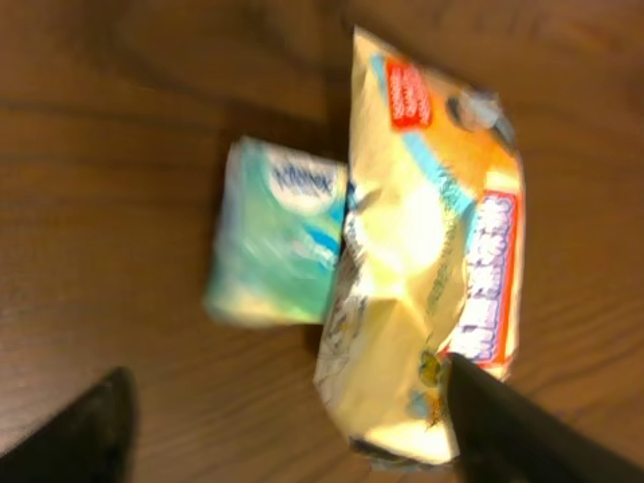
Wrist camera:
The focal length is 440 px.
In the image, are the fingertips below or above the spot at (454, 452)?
The fingertips appear above the spot at (454, 452) in the image.
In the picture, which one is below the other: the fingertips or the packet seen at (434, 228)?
The fingertips appear below the packet seen at (434, 228) in the picture.
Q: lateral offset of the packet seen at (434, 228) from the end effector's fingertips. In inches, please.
Something like 2.6 inches to the right.
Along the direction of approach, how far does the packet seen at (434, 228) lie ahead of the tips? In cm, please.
About 10.2 centimetres along the axis.
